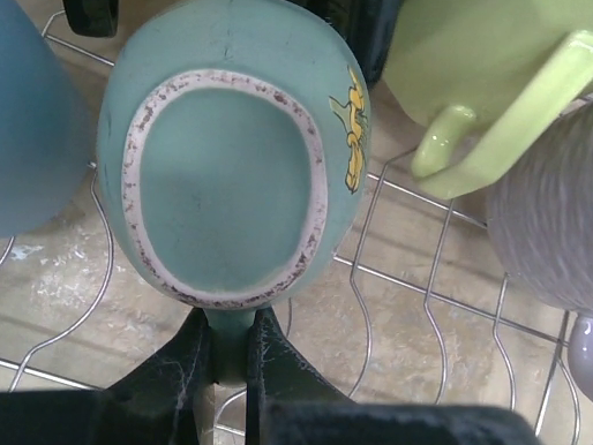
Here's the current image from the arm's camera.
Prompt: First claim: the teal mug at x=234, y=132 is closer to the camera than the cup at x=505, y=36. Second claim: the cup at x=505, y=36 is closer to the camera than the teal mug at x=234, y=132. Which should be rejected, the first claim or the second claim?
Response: The second claim

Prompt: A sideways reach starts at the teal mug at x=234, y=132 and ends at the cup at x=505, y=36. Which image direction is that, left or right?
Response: Right

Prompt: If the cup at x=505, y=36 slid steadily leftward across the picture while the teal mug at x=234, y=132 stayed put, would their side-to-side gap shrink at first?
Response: Yes

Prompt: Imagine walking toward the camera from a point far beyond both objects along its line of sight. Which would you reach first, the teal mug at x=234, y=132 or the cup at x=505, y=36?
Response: The cup

